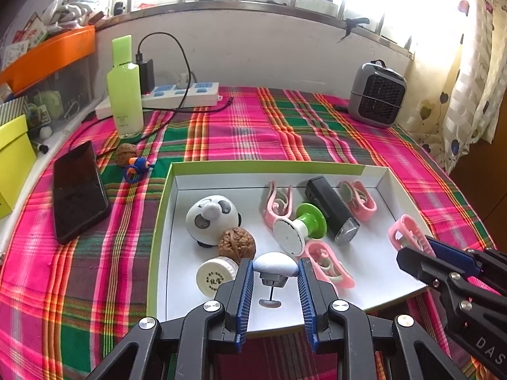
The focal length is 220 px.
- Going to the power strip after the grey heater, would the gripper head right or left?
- Left
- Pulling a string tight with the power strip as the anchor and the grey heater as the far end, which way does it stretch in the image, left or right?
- Right
